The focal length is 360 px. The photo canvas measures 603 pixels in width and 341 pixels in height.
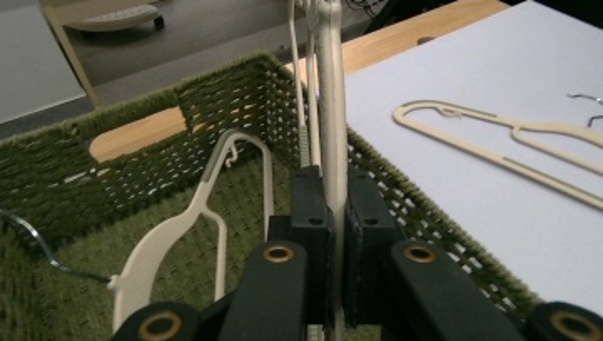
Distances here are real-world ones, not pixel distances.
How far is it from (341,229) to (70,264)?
1.024 feet

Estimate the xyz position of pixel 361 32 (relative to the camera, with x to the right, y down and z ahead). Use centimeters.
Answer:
(28.8, -66.3, 175.9)

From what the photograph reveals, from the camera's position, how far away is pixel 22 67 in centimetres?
112.7

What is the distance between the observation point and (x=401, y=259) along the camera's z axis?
70 millimetres

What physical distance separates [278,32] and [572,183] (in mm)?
1591

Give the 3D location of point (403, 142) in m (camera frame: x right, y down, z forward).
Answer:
(0.120, -0.032, 0.431)

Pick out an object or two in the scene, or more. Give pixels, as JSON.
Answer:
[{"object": "wire hook", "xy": [39, 239]}]

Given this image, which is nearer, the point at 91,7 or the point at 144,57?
the point at 91,7

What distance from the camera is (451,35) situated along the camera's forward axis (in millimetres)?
603

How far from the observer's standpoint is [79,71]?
125.6cm

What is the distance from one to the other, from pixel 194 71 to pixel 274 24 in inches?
20.90

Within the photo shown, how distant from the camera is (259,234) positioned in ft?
1.09

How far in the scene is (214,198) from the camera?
360 millimetres

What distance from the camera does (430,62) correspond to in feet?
1.80

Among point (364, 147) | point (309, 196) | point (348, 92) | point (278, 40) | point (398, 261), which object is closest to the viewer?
point (398, 261)

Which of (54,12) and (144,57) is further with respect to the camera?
(144,57)

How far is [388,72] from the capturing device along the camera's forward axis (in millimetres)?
528

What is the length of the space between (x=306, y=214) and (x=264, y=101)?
0.29 m
